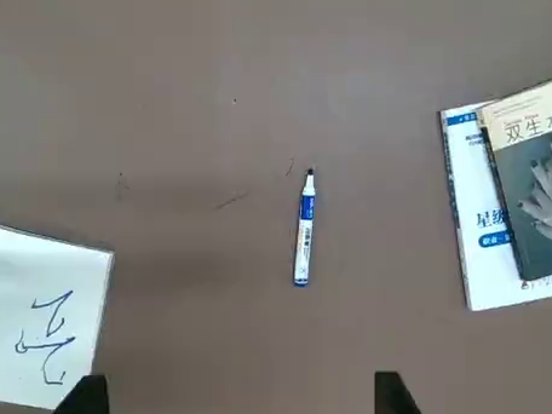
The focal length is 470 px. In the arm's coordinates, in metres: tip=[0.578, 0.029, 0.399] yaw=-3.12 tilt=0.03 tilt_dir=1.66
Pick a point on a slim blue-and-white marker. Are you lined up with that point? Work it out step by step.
Slim blue-and-white marker: at (309, 191)
Where the gripper would land: (264, 211)
Gap right in the picture ≈ 0.051 m
Gap up in the picture ≈ 0.023 m
Picture right, in the arm's axes = (cos(yaw), sin(yaw)) = (cos(-3.12), sin(-3.12)) = (-1.000, -0.022)
Picture up, in the arm's axes = (-sin(yaw), cos(yaw)) = (0.022, -1.000)
Move = gap right · picture right + gap up · picture up = 0.051 · (-1.000, -0.022) + 0.023 · (0.022, -1.000) = (-0.050, -0.024) m
Goal = tip + move = (0.578, 0.029) + (-0.050, -0.024) = (0.528, 0.005) m
Length of the move = √((-0.050)² + (-0.024)²) = 0.055 m
Lined up (within 0.02 m)? 0.055 ≥ 0.02, so no
